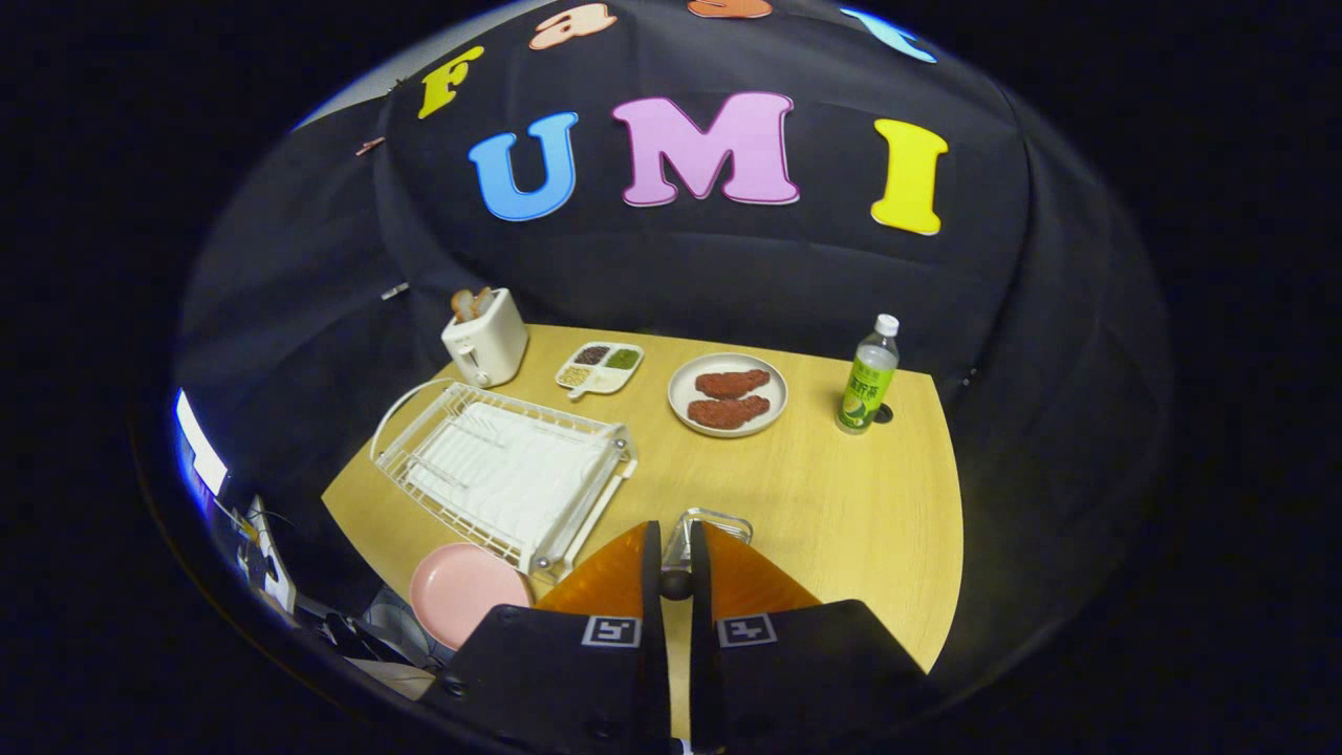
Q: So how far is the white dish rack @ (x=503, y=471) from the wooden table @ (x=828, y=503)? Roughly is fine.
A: 19 in
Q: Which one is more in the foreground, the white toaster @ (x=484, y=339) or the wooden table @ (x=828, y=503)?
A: The wooden table
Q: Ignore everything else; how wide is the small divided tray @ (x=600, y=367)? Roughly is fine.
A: 7 in
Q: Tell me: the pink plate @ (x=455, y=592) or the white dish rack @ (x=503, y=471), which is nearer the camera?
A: The pink plate
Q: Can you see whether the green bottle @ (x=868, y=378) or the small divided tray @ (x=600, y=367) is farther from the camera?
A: The small divided tray
